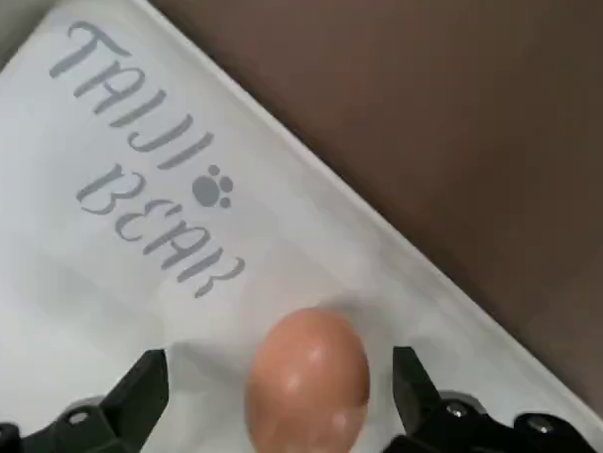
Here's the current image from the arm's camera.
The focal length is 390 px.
Determine, in the wrist camera frame, whether the TCP must shift up or down to point straight at the tray @ (136, 273).

Up.

how far to the egg @ (307, 374) from the fingertips

3.4 cm.

How much lateral travel brings the tool tip in line with the tray @ (136, 273)?

5.7 cm to the left.

